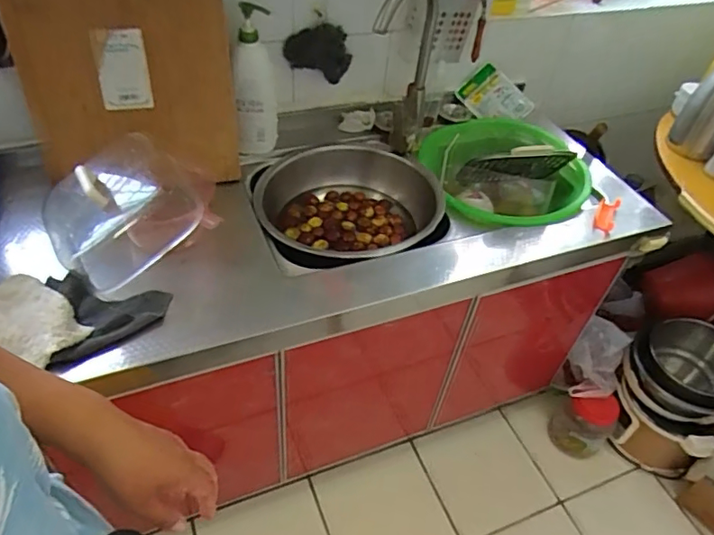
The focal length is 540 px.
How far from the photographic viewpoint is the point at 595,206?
3.730ft

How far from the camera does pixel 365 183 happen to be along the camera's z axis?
1.242m

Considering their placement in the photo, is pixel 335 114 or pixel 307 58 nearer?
pixel 307 58

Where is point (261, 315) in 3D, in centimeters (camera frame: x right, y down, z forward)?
(-15.9, 8.1, 90.8)

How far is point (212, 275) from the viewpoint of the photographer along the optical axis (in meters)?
0.928

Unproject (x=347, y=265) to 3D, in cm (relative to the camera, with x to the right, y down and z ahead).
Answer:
(-1.7, -0.4, 96.3)

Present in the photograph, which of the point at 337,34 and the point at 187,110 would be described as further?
the point at 337,34

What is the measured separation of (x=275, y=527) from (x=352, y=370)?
0.556 meters

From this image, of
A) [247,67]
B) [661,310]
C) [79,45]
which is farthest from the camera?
[661,310]

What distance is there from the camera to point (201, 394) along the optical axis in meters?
0.931

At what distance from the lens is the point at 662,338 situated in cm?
152.6

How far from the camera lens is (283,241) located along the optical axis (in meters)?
1.010

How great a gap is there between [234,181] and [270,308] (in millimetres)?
314

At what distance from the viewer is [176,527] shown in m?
0.498

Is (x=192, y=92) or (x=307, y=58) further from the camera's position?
(x=307, y=58)

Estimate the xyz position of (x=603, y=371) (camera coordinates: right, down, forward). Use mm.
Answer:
(662, 280, 1455)

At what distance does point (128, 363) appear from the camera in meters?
0.772

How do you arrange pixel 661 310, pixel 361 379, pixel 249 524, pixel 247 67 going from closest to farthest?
pixel 247 67 < pixel 361 379 < pixel 249 524 < pixel 661 310

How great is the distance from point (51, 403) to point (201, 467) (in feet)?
0.505

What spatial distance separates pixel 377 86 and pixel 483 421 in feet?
3.362

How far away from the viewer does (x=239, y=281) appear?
93.4 centimetres

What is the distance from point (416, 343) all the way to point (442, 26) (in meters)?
0.678

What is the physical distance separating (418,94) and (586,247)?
0.473 metres
